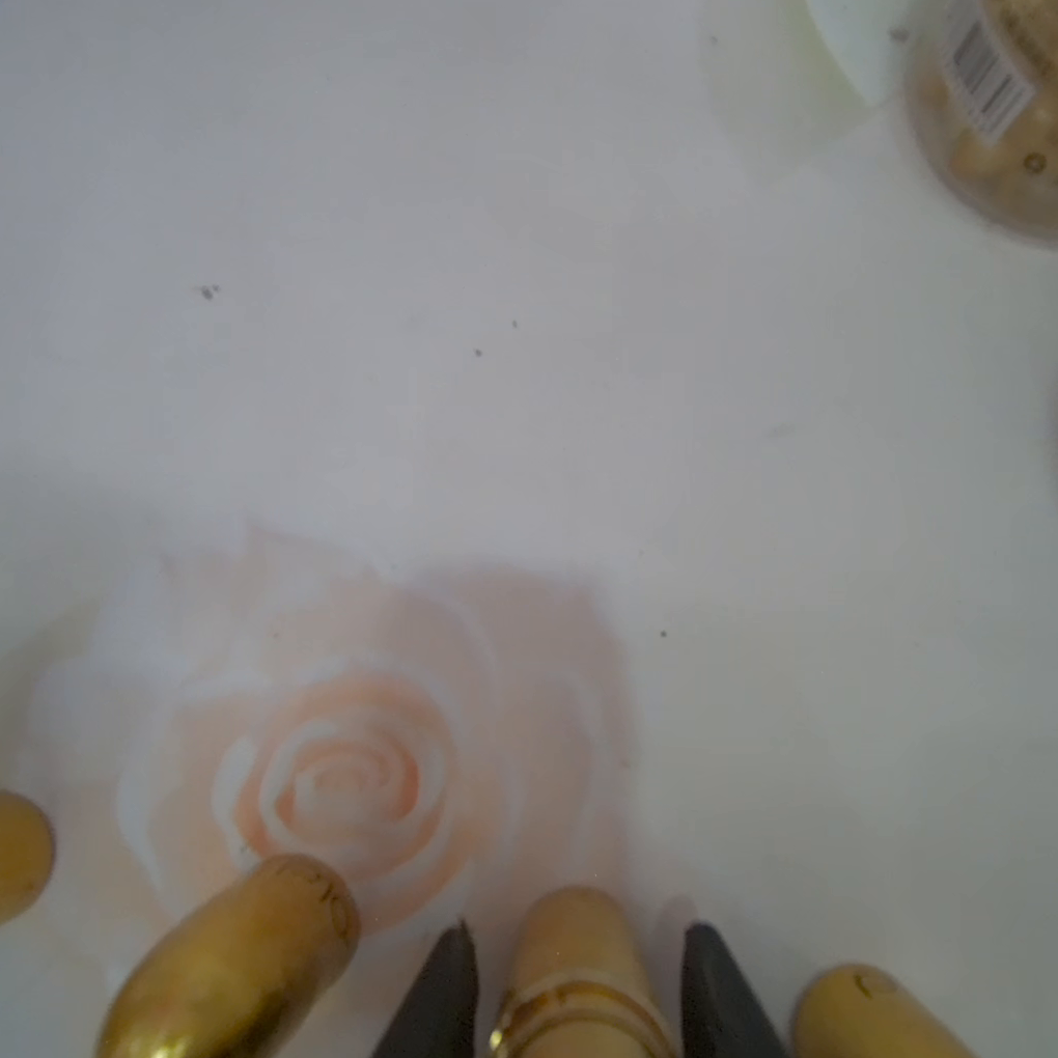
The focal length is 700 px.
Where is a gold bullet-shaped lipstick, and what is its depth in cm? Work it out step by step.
Position in the image: (212, 1003)
Endpoints: (163, 936), (279, 1047)
Span in the image = sqrt((279 - 163)**2 + (1047 - 936)**2) = 161 px
True span ~ 1.7 cm
Depth = focal length * true span / span in the image = 700 * 1.7 / 161 = 7.4 cm
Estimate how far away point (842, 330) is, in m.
0.116
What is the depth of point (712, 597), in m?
0.109
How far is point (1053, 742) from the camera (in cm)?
10.7
